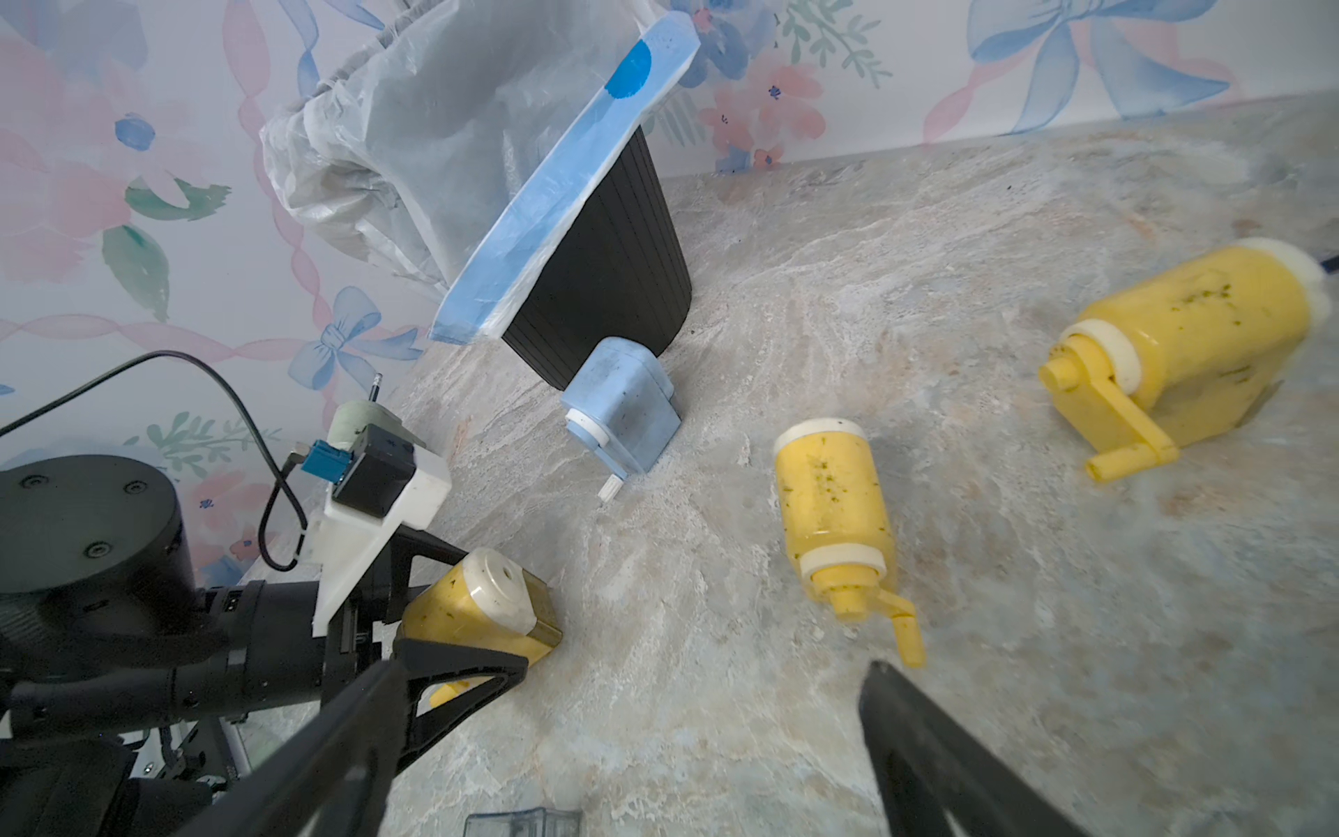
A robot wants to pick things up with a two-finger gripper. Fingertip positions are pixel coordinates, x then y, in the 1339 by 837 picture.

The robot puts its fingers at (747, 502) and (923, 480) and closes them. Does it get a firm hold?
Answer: Yes

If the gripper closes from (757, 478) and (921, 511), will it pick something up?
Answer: Yes

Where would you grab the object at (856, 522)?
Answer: [[767, 538], [911, 515]]

